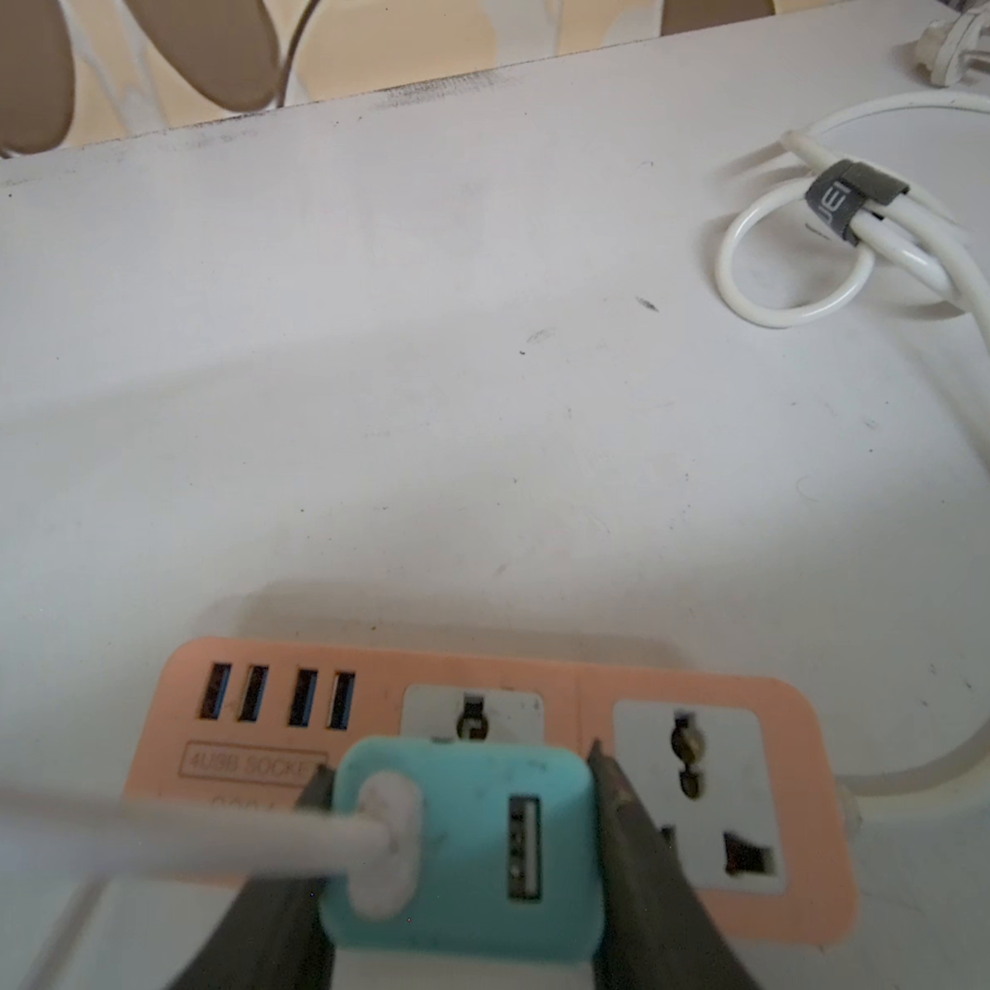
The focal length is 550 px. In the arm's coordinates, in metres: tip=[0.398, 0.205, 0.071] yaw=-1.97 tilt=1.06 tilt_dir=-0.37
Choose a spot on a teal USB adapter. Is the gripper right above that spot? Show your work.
Teal USB adapter: at (469, 865)
Where the gripper would land: (456, 801)
Offset right in the picture: about 0.003 m
Offset up in the picture: about -0.010 m
Picture right, in the arm's axes = (cos(yaw), sin(yaw)) = (cos(-1.97), sin(-1.97)) = (-0.389, -0.921)
Picture up, in the arm's axes = (-sin(yaw), cos(yaw)) = (0.921, -0.389)
Move = offset right * picture right + offset up * picture up = 0.003 * (-0.389, -0.921) + (-0.010) * (0.921, -0.389) = (-0.010, 0.001) m
Goal = tip + move = (0.398, 0.205) + (-0.010, 0.001) = (0.388, 0.206) m
Distance to move = sqrt((-0.010)^2 + 0.001^2) = 0.010 m
Lined up (within 0.02 m)? 0.010 < 0.02, so yes
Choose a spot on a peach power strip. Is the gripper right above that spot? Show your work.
Peach power strip: at (796, 865)
Where the gripper would land: (456, 801)
Offset right in the picture: about 0.071 m
Offset up in the picture: about -0.007 m
Picture right, in the arm's axes = (cos(yaw), sin(yaw)) = (cos(-1.97), sin(-1.97)) = (-0.389, -0.921)
Picture up, in the arm's axes = (-sin(yaw), cos(yaw)) = (0.921, -0.389)
Move = offset right * picture right + offset up * picture up = 0.071 * (-0.389, -0.921) + (-0.007) * (0.921, -0.389) = (-0.034, -0.063) m
Goal = tip + move = (0.398, 0.205) + (-0.034, -0.063) = (0.364, 0.142) m
Distance to move = sqrt((-0.034)^2 + (-0.063)^2) = 0.072 m
Lined up (within 0.02 m)? 0.072 >= 0.02, so no
